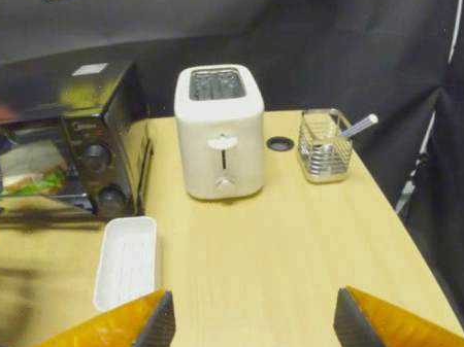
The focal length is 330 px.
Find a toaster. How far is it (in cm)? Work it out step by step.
Location: (219, 130)
Opposite edges: (178, 133), (263, 131)
Size in pixels = sqrt((263 - 178)**2 + (133 - 131)**2) = 85 px
Physical size ~ 11.7 cm
Depth = focal length * physical size / size in pixels = 330 * 11.7 / 85 = 45.4 cm
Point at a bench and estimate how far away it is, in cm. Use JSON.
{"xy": [250, 306], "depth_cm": 35.3}
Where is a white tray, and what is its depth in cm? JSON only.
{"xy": [128, 262], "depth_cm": 39.2}
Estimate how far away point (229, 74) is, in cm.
53.5
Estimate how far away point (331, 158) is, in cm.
50.7
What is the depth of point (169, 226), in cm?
46.7
